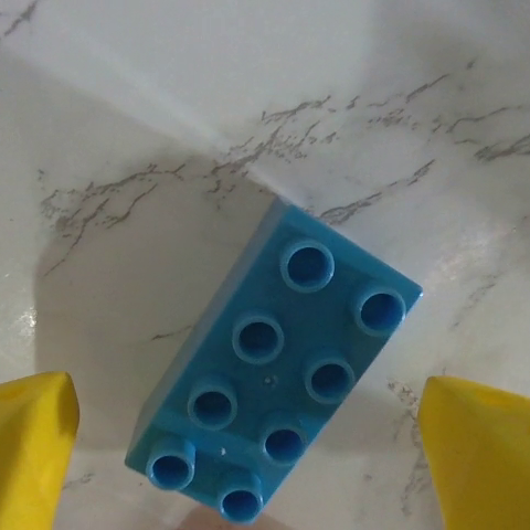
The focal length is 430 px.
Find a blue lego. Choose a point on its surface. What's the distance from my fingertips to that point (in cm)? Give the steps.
Where the fingertips would meet: at (249, 398), depth ≈ 9.5 cm
Blue lego: at (306, 309), depth ≈ 7.9 cm
Forward = object depth − fingertip depth = 7.9 − 9.5 = -1.6 cm
Right of the fingertips ≈ 1.0 cm
Down from the fingertips ≈ -2.1 cm
Straight-line distance = √(forward² + right² + down²) = √((-1.6)² + 1.0² + (-2.1)²) = 2.8 cm
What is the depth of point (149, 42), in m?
0.09
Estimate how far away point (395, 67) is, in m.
0.09
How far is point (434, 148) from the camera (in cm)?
9.5
